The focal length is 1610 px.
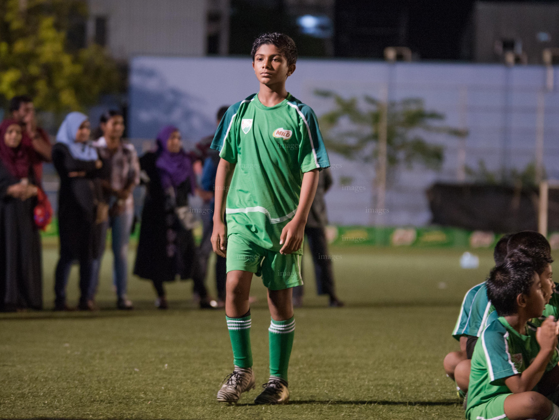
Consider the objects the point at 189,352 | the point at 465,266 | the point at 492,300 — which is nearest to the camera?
the point at 492,300

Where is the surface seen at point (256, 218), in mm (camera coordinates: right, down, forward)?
(-108, 42, 7700)

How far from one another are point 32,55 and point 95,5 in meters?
12.7

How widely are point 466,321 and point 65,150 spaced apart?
7.74 metres

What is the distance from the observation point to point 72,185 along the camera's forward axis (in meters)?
14.7

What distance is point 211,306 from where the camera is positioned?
52.3ft

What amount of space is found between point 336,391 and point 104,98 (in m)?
49.8

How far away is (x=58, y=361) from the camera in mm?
9868

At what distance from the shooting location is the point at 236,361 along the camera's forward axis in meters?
7.94

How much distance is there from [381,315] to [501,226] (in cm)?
2125

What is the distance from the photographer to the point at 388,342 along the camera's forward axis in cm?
1193

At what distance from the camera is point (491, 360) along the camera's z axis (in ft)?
19.8

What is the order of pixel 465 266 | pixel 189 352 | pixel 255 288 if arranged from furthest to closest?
pixel 465 266
pixel 255 288
pixel 189 352

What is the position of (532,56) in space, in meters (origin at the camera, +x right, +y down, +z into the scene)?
(9.73, -5.88, 61.72)

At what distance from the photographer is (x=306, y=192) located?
764 centimetres

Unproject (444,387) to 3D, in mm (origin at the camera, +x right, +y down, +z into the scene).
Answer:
(896, 964, 8721)

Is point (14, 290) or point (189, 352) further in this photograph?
point (14, 290)

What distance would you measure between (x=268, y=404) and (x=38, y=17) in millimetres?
41292

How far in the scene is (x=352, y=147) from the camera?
43458 mm

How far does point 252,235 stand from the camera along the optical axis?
7.71 meters

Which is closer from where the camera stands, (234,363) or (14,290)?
(234,363)

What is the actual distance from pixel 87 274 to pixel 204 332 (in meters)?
2.44
